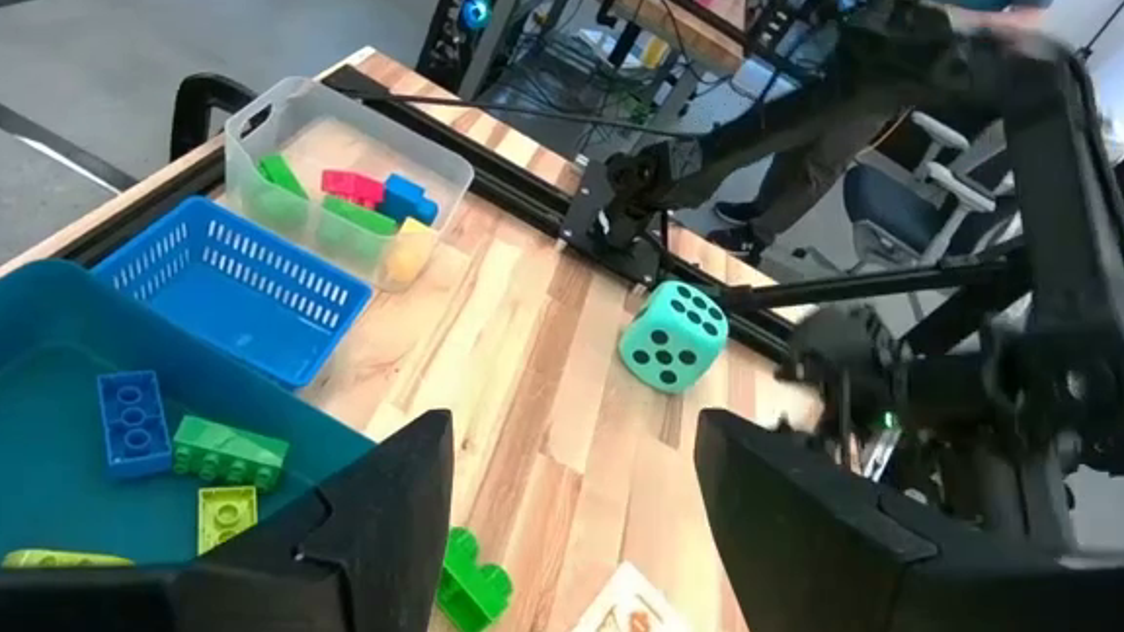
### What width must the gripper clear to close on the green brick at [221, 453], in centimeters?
3

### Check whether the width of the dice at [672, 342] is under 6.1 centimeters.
Nope.

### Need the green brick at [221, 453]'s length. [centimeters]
6

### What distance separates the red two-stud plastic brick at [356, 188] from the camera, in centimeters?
57

